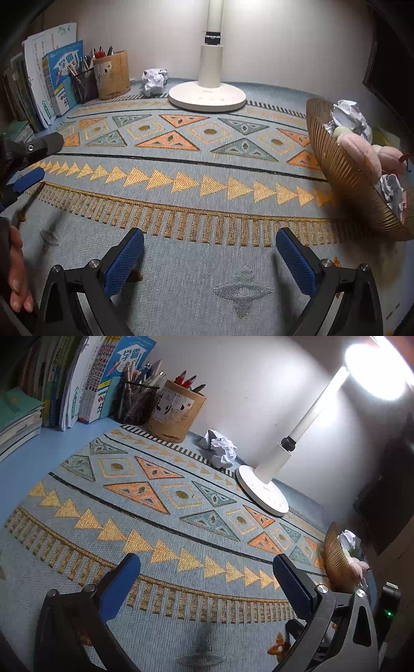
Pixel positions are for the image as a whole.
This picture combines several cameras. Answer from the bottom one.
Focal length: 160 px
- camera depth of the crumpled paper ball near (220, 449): 30.8cm
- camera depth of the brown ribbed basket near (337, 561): 24.1cm
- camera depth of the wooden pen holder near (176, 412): 26.0cm
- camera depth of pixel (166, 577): 12.7cm
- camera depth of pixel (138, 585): 11.0cm
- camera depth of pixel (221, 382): 28.4cm
